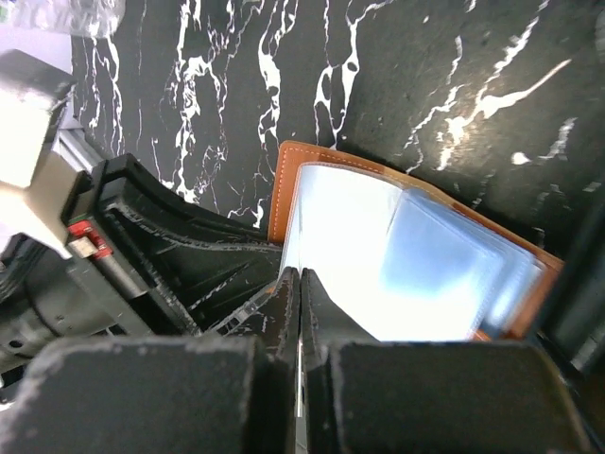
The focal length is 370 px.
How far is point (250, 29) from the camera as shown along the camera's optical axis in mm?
240

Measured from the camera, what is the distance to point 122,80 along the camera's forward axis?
1.198ft

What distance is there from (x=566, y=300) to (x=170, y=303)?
17.6cm

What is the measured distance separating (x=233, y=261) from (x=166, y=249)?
0.131ft

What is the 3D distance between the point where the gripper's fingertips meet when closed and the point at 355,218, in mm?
52

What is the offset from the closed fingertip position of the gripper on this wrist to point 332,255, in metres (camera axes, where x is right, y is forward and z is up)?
(0.015, 0.042, 0.007)

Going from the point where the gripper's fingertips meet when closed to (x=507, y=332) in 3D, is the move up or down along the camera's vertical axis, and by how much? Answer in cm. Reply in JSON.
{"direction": "down", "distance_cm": 2.4}

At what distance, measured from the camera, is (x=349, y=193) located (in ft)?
0.609

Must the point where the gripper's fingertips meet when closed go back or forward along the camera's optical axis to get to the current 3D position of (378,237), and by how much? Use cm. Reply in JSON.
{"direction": "forward", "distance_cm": 3.6}

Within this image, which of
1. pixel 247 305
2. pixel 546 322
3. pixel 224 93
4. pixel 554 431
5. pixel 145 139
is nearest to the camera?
pixel 554 431

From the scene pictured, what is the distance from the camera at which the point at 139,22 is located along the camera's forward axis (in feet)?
1.054

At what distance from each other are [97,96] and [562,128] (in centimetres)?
44.2

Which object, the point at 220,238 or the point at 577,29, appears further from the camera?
the point at 220,238

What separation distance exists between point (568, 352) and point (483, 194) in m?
0.074

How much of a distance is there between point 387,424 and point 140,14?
383 mm

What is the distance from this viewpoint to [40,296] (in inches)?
6.94

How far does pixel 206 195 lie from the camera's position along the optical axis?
0.318m

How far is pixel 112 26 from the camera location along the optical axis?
1.148ft

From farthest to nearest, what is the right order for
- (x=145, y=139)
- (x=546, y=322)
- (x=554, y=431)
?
(x=145, y=139)
(x=546, y=322)
(x=554, y=431)

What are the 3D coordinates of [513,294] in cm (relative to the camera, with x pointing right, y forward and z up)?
(8.6, 15.2, -2.6)

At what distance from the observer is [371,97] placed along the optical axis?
7.71 inches

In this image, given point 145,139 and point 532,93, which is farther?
point 145,139

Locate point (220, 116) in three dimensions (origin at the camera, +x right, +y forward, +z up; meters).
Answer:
(-0.065, 0.280, 0.087)

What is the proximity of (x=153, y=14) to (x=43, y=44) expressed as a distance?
22.3 centimetres

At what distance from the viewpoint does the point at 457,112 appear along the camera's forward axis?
0.170 m

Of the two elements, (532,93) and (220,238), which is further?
(220,238)

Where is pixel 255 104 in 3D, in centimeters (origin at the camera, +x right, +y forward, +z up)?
(-3.5, 25.3, 8.6)
